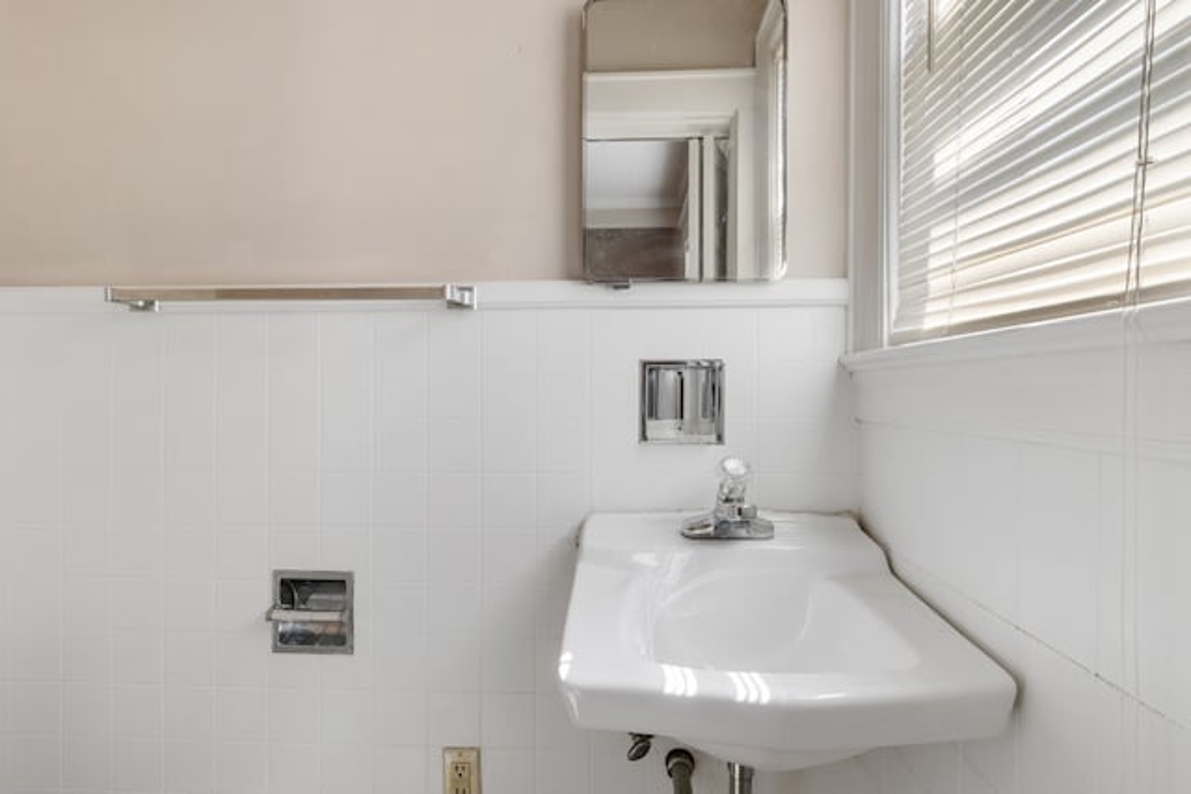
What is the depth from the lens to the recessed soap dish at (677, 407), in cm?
117.4
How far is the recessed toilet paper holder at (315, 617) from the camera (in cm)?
120.5
